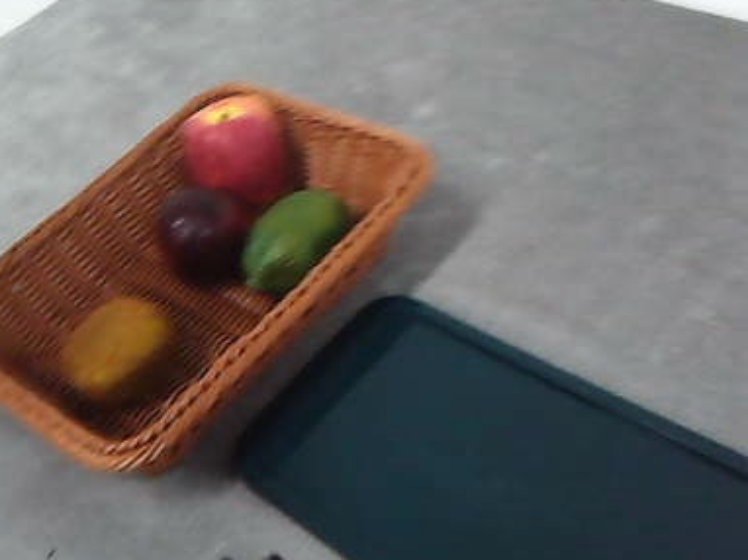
If a lidar swept both from the same distance, which of the plate at (x=535, y=506) or the golden oval fruit would it hit with fewer beams?
A) the golden oval fruit
B) the plate
A)
With the golden oval fruit in the right hand and the plate at (x=535, y=506) in the left, each pinched across its width, which hand has the smaller gap between its fingers, right arm or left arm?
A) left arm
B) right arm
B)
Suppose the robot wants the golden oval fruit to leave its view as fast as possible. Should it rotate the camera left or right?
A) right
B) left
A)
